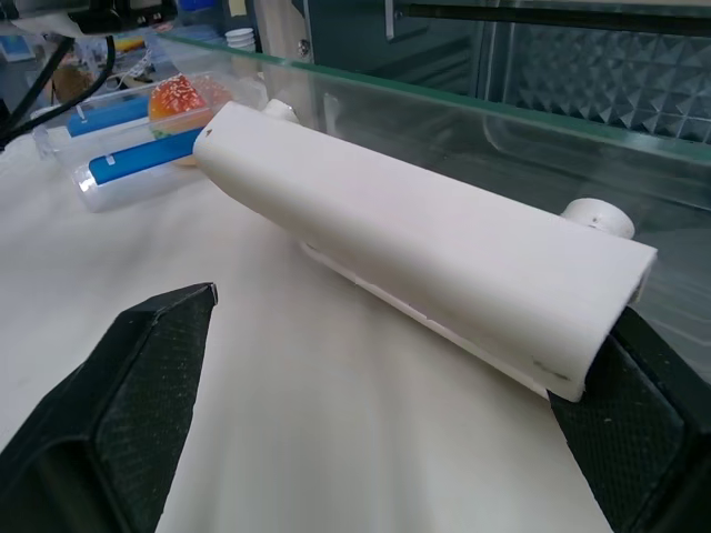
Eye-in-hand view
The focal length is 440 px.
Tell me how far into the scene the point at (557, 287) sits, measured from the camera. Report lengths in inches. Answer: Estimated at 3 inches.
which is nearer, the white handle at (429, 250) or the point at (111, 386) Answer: The point at (111, 386) is in front.
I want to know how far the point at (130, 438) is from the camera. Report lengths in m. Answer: Roughly 0.06 metres from the viewpoint.
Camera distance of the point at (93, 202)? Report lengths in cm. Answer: Depth: 43 centimetres.
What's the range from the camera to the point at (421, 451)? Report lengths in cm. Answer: Close to 19 centimetres.
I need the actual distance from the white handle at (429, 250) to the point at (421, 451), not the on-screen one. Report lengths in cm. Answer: roughly 13 centimetres
